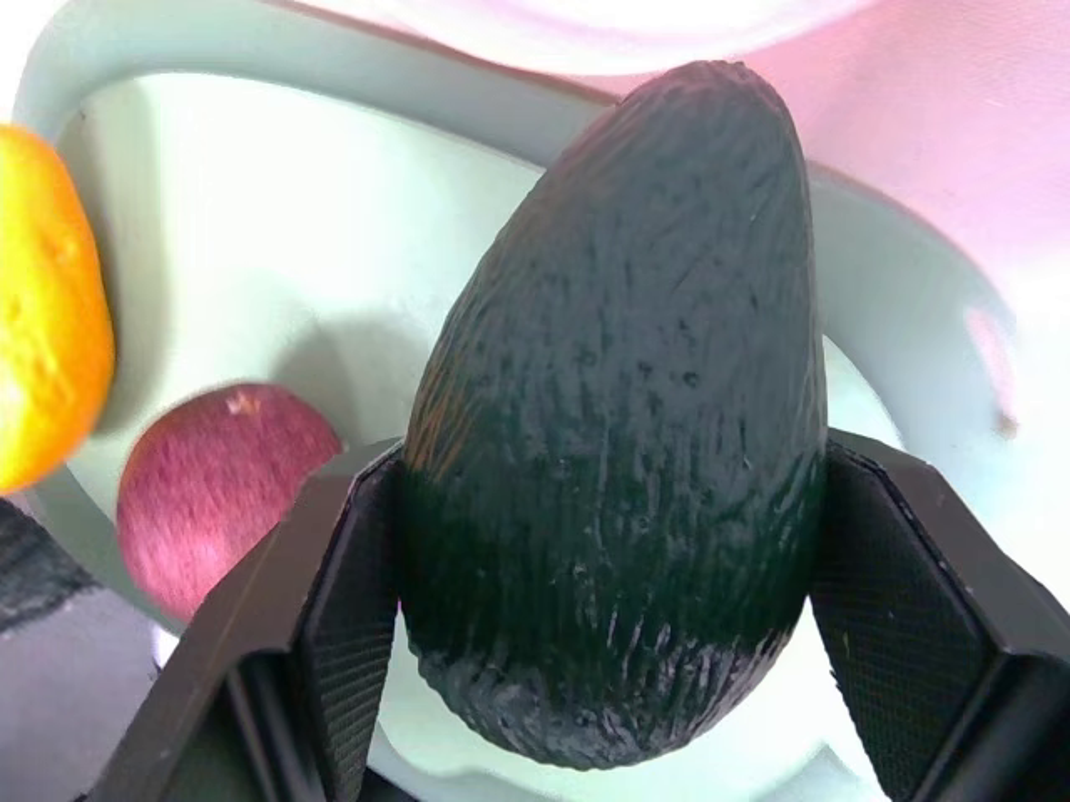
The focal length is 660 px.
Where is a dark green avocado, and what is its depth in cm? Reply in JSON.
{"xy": [614, 480], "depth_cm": 6.9}
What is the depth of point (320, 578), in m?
0.064
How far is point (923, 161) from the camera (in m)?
0.134
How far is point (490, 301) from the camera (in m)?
0.078
